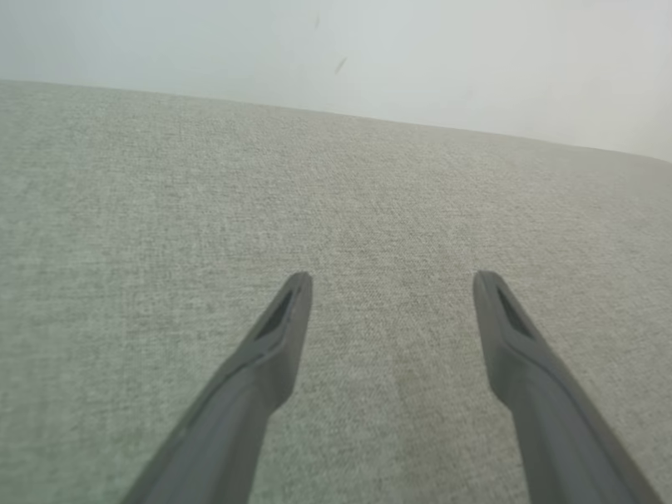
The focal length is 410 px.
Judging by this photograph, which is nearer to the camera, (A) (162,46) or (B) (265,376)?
(B) (265,376)

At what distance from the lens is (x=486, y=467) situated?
0.341ft

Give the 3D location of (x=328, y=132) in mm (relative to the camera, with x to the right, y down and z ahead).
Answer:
(-4, -79, 273)

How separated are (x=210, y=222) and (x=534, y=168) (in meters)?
0.25

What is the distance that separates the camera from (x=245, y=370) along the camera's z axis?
78 mm

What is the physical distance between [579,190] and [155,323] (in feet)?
0.97

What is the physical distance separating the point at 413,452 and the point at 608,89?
0.69 m

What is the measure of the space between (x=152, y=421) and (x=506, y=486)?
0.09 metres

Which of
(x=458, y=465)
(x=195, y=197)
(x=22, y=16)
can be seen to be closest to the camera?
(x=458, y=465)

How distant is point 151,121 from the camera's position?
8.91 inches

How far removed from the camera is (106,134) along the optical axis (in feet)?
0.67

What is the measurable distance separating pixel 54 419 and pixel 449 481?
0.10 m

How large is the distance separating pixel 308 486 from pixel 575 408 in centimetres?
6.4

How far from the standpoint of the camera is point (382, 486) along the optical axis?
9.7 cm

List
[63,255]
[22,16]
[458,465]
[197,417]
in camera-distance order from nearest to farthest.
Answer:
1. [197,417]
2. [458,465]
3. [63,255]
4. [22,16]

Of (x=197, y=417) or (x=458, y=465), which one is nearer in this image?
(x=197, y=417)

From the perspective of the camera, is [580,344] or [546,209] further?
[546,209]

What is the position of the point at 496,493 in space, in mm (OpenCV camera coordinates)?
(43, 65, 99)

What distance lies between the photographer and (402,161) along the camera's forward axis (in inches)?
10.08

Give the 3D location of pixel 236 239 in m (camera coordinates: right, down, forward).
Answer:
(-0.036, -0.005, 0.157)

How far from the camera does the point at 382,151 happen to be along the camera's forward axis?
265mm

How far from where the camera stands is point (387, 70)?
0.48 meters

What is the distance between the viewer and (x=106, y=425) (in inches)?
3.81
